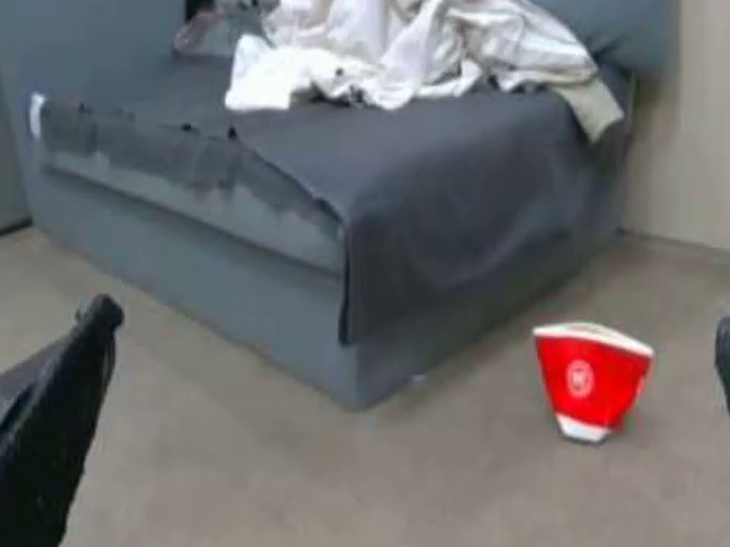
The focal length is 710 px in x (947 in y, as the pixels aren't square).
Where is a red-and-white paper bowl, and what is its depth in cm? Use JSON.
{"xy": [591, 376], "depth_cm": 90.9}
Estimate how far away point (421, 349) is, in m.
1.079
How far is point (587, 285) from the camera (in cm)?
128.9
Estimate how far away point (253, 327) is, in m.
1.192
